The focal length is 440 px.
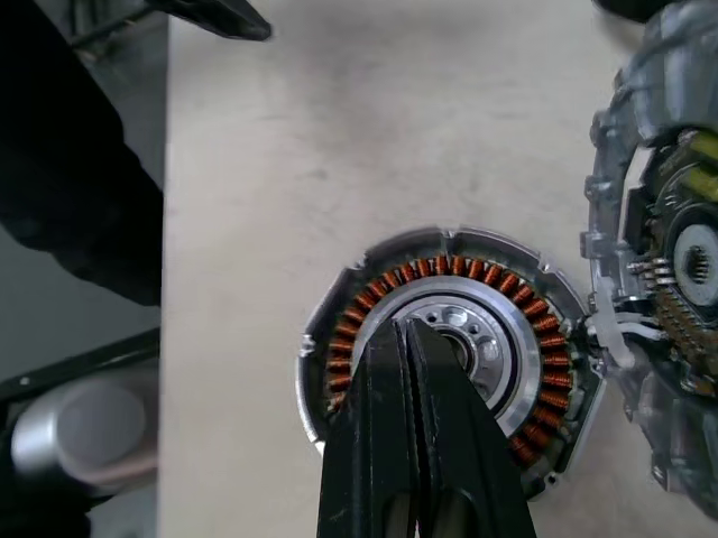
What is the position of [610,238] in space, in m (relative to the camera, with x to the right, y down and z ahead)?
(0.068, -0.008, 0.115)

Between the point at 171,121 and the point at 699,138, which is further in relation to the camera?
the point at 171,121

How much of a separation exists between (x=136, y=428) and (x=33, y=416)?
0.229 ft

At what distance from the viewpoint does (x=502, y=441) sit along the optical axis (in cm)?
6.5

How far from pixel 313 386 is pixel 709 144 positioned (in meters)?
0.115

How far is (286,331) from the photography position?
177mm

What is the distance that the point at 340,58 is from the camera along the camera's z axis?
0.837ft

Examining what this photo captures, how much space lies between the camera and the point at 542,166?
186 mm

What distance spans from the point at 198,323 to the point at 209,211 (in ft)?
0.200

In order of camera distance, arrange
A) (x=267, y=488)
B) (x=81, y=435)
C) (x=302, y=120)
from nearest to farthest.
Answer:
(x=267, y=488)
(x=302, y=120)
(x=81, y=435)

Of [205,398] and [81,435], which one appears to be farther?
[81,435]

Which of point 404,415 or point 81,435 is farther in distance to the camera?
point 81,435

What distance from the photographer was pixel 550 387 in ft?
0.420

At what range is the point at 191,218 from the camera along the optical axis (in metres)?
0.222

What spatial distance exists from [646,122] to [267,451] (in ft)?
0.479

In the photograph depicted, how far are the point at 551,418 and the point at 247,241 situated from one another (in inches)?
5.64

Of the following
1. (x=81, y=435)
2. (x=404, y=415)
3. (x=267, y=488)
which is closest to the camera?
(x=404, y=415)

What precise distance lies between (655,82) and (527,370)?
80 millimetres

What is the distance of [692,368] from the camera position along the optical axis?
0.286 ft

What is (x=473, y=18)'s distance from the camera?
24.5 cm

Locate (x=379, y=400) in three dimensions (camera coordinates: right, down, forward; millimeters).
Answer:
(5, 21, 72)

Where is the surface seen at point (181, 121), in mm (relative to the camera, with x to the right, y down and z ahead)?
(-101, -88, 262)

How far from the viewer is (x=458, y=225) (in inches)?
7.18
